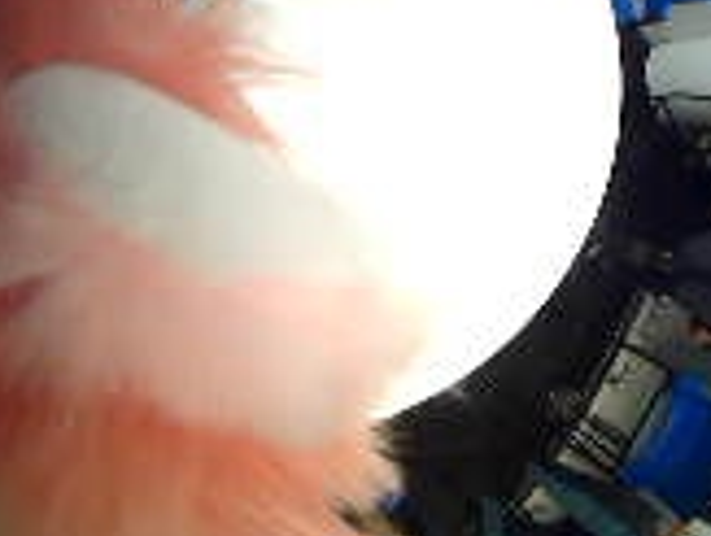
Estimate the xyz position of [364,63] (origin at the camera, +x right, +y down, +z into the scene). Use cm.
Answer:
(0.1, -22.9, 33.0)

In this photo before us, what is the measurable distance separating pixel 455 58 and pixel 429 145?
12.4 cm

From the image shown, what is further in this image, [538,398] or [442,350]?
[538,398]

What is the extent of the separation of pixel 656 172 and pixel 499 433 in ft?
6.70

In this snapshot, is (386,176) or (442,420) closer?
(386,176)

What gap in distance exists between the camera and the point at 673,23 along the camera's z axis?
0.89 metres

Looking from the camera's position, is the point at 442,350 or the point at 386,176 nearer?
the point at 386,176

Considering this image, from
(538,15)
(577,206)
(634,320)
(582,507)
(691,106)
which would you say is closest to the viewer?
(538,15)

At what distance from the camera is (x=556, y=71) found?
0.39m

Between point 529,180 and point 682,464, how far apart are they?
125.2 centimetres

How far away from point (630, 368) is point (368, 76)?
2646mm

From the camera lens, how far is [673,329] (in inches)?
64.52

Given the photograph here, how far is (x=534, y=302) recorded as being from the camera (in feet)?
1.57

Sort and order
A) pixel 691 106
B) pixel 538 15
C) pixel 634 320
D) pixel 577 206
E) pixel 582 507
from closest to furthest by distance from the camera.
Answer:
pixel 538 15 < pixel 577 206 < pixel 582 507 < pixel 691 106 < pixel 634 320

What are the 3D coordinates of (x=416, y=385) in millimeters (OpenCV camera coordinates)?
(82, 170, 451)

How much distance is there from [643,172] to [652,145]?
22.8cm

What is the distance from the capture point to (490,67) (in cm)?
36.4

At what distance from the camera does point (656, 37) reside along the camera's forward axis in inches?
42.07

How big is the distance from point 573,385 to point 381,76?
7.172 feet

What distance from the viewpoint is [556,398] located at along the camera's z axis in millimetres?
1710

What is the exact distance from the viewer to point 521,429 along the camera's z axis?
1.68m

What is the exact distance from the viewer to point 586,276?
154.8cm

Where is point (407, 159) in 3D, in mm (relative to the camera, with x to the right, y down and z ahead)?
(59, -129, 370)
